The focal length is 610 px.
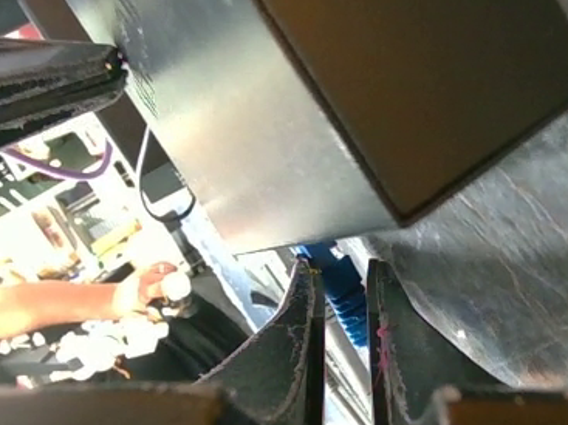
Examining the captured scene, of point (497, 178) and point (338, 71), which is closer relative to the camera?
point (338, 71)

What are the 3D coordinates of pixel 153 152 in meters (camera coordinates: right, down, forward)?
(-0.058, -0.028, 0.283)

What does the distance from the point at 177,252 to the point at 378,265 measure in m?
0.97

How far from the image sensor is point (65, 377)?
1.02 meters

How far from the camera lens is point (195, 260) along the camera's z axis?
43.03 inches

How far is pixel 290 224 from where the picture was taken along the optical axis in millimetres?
96

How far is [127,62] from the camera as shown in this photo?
155 mm

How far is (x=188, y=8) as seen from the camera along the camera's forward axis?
74mm

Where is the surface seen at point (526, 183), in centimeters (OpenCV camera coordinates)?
(3.1, -0.4, 7.4)

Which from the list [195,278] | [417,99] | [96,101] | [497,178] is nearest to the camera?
[417,99]

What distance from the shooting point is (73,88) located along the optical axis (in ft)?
0.49

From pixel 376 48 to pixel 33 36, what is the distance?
0.46m

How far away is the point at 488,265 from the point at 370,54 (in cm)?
5.8

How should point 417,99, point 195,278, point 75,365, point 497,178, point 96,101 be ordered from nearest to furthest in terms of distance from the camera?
point 417,99
point 497,178
point 96,101
point 75,365
point 195,278

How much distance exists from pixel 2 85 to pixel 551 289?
12.0cm

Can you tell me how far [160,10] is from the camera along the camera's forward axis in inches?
3.48

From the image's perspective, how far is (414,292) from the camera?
14.4 centimetres

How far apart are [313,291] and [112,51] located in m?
0.08

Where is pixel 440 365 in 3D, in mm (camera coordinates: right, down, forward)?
(22, 21, 82)

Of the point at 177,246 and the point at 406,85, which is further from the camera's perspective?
the point at 177,246

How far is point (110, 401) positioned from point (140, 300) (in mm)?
1059

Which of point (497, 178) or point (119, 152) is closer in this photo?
point (497, 178)

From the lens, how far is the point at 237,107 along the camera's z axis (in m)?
0.08
